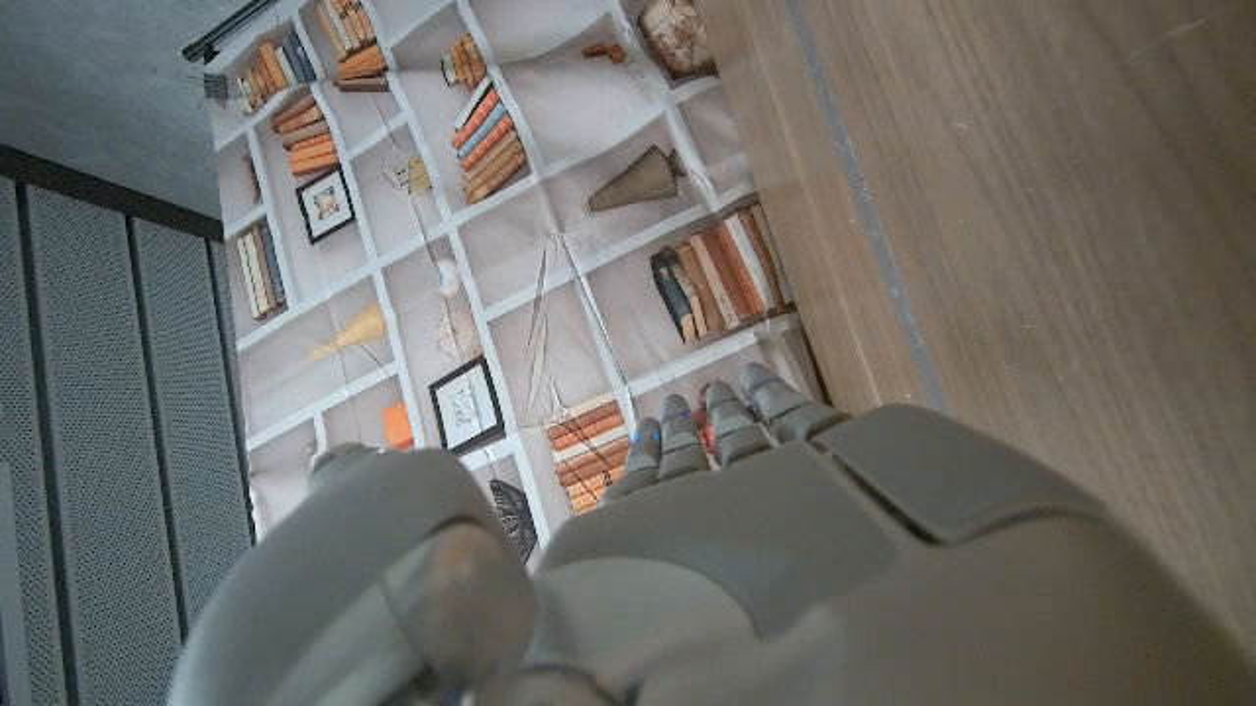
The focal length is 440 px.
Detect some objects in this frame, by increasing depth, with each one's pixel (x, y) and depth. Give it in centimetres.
- bookshelf print backdrop: [413, 193], 68.3 cm
- black curtain rod: [203, 48], 87.6 cm
- grey perforated panel: [195, 422], 124.0 cm

